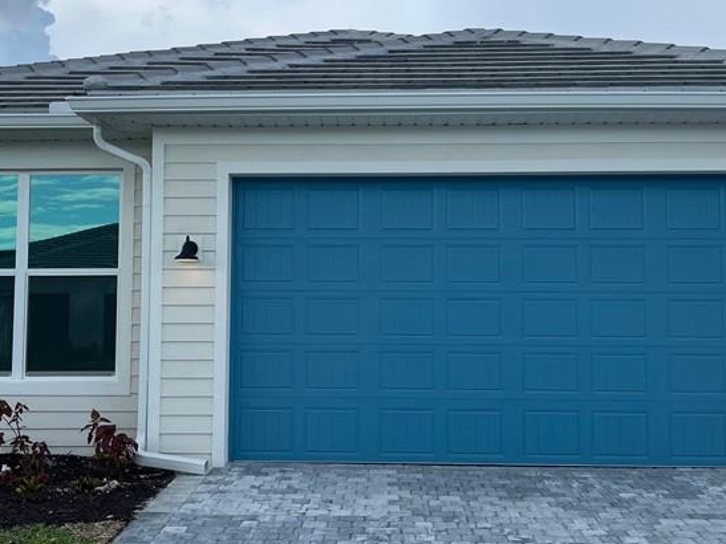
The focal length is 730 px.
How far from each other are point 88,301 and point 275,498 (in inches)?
108

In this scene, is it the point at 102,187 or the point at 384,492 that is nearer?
the point at 384,492

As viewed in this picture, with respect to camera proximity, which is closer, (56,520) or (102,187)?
(56,520)

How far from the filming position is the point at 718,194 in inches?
249

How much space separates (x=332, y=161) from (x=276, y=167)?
1.59 ft

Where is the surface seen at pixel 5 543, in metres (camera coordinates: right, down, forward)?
(-2.19, 1.65, 4.52)

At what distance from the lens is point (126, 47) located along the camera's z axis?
1058cm

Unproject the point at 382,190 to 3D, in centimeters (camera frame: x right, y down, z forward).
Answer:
(17, -73, 640)

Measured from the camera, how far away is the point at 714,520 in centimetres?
493

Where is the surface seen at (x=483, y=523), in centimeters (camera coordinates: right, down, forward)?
(78, 162, 487)

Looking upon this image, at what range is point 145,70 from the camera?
681 centimetres

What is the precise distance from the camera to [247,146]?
627cm

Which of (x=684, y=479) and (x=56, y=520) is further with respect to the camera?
(x=684, y=479)

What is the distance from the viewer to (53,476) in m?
5.98

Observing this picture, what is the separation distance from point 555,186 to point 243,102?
2758mm

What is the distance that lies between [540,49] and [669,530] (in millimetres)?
4451

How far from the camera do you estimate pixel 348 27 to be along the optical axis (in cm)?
1068

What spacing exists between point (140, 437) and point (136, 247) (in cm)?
170

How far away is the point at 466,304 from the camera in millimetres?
6339

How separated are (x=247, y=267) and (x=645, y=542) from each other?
3.68 meters

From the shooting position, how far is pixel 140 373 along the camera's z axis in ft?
21.5
